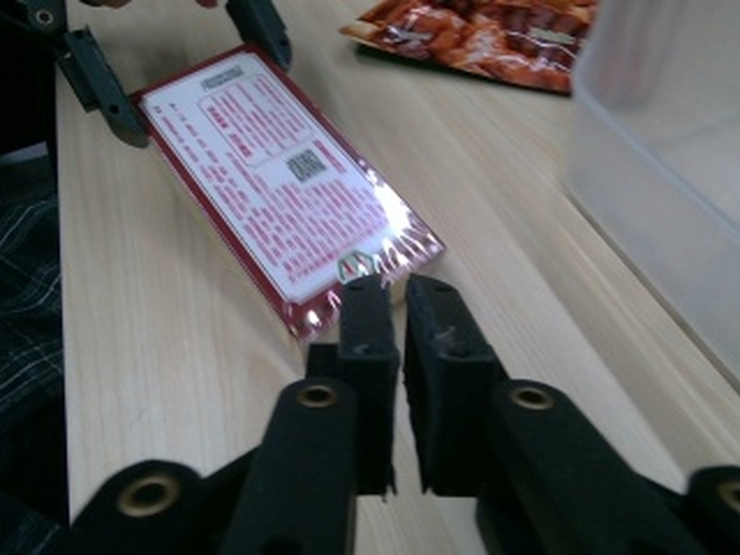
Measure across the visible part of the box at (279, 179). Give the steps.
True span ≈ 5.6 cm
Edges: (216, 226), (339, 136)
Span in pixels = √((339 − 216)² + (226 − 136)²) = 152 px
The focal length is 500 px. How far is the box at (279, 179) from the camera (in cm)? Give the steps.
Distance from the camera = focal length × true span ÷ span in pixels = 500 × 5.6 ÷ 152 = 18.4 cm
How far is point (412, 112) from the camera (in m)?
0.25
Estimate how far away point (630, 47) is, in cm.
18.3
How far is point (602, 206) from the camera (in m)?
0.18
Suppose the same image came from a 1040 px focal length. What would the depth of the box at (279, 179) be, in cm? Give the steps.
Distance from the camera = focal length × true span ÷ span in pixels = 1040 × 5.6 ÷ 152 = 38.3 cm
